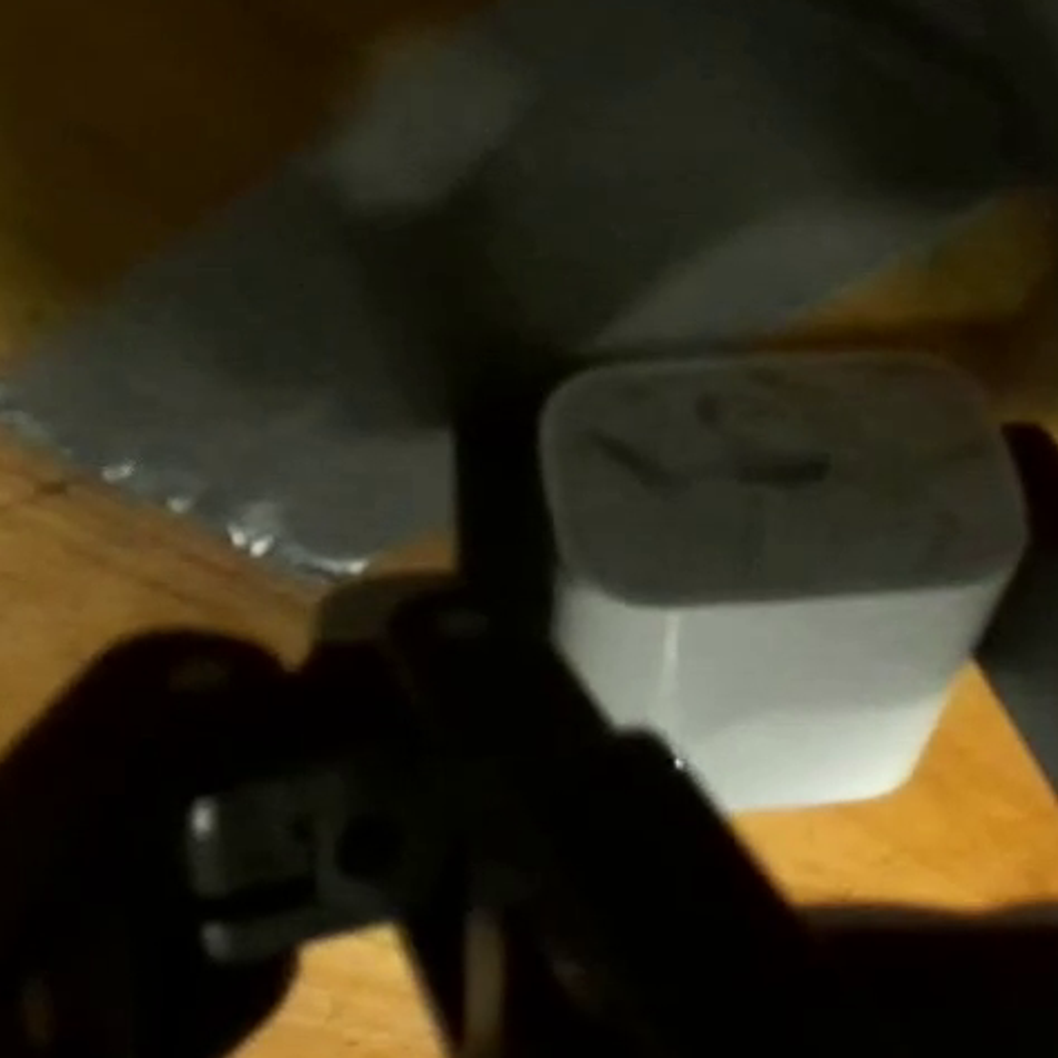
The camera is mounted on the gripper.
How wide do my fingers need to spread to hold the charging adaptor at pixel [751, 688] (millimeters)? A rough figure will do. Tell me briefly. The width of the charging adaptor at pixel [751, 688] is 41mm.
